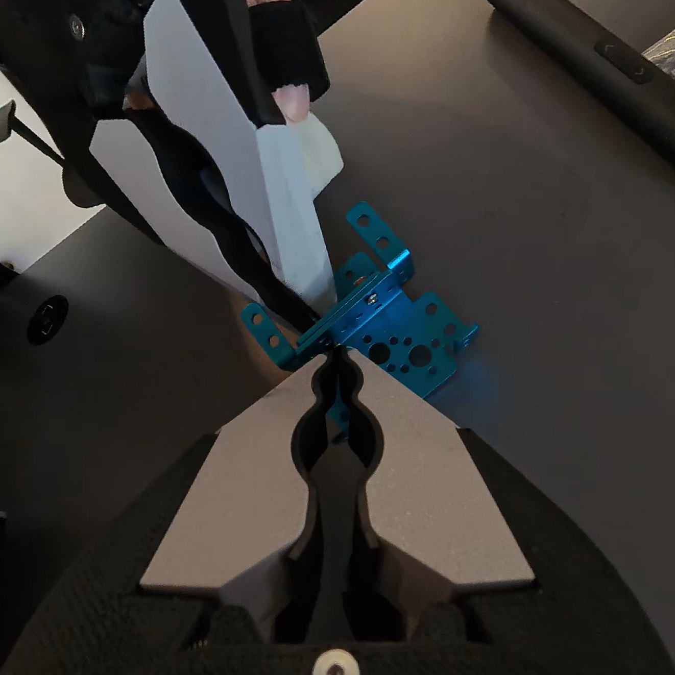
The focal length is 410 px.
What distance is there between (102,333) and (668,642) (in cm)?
27.3

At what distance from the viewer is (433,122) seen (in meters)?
0.212

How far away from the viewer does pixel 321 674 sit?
0.046 m

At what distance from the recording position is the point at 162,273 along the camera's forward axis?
242mm

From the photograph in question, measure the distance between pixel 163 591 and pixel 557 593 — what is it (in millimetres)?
61

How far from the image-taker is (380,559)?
65 millimetres

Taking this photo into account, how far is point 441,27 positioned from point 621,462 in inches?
9.27

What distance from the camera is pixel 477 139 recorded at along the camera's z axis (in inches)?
7.71

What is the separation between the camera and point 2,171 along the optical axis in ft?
6.471

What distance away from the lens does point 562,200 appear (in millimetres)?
165

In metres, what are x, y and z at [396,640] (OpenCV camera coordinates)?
(0.018, 0.094, 0.115)

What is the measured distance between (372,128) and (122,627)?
231 millimetres

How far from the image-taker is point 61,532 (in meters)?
0.184

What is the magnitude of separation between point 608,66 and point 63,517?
11.74 inches

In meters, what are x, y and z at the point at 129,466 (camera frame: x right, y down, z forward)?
(-0.097, 0.062, 0.187)

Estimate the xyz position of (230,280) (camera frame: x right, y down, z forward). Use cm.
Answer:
(-3.8, -1.9, 15.0)

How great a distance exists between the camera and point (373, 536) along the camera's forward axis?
6.8 cm

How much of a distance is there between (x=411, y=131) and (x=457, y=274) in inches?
3.47
